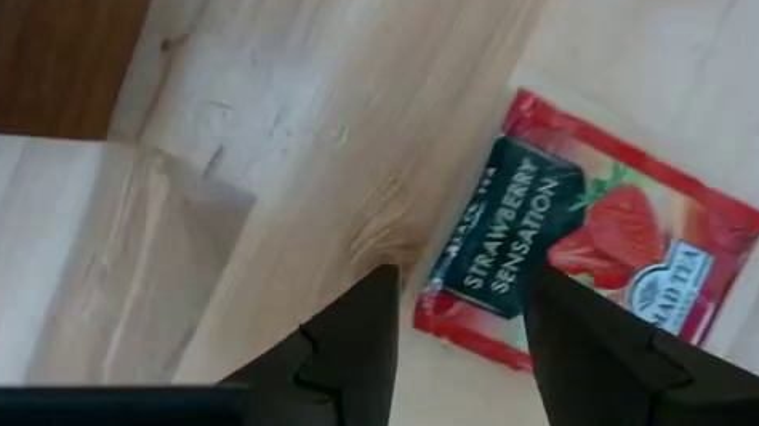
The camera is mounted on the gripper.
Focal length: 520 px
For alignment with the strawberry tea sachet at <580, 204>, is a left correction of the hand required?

No.

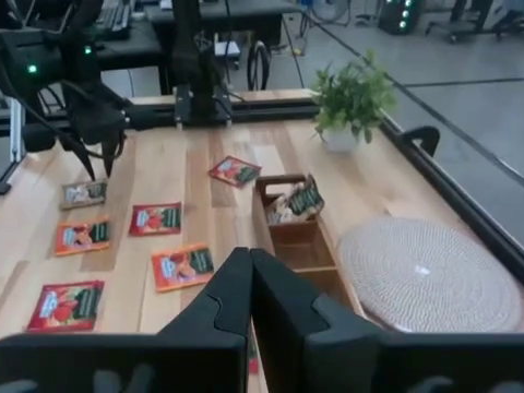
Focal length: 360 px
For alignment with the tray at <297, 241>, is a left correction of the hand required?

No.

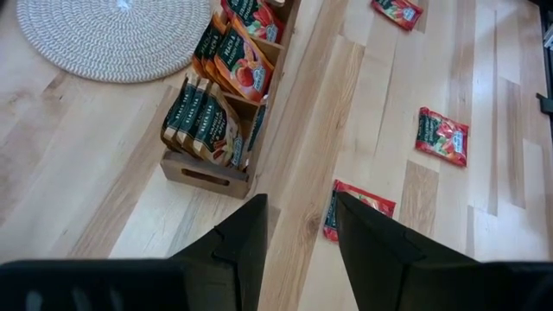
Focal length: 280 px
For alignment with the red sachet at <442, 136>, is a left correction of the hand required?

No.

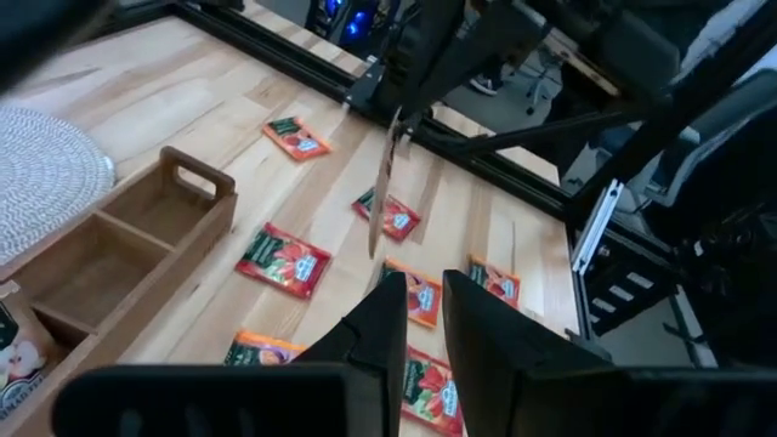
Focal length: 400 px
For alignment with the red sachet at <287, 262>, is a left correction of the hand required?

Yes.

